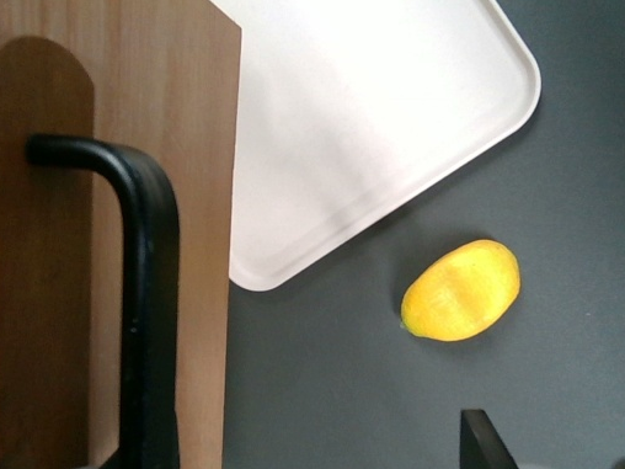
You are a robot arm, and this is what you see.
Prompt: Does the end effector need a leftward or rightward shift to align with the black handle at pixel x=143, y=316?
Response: Left

